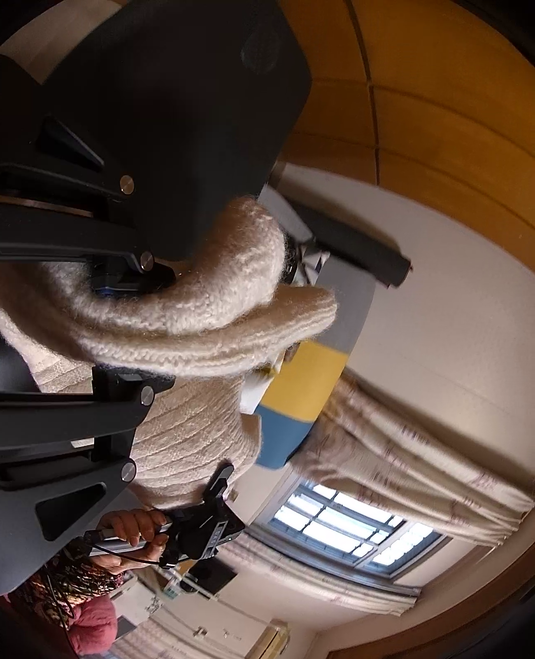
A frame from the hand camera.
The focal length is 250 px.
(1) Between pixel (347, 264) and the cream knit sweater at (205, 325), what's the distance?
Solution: roughly 1055 millimeters
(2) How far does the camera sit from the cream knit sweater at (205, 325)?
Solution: roughly 91 millimeters
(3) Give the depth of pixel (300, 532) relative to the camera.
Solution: roughly 1528 millimeters
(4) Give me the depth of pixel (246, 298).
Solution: roughly 100 millimeters
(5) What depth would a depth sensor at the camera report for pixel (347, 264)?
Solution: roughly 1031 millimeters
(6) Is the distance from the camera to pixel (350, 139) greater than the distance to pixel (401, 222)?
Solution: no
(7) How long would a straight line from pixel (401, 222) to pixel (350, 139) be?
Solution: roughly 533 millimeters
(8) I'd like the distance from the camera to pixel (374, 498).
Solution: roughly 948 millimeters
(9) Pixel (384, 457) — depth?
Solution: roughly 1036 millimeters
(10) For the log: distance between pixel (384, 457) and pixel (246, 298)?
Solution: roughly 1323 millimeters
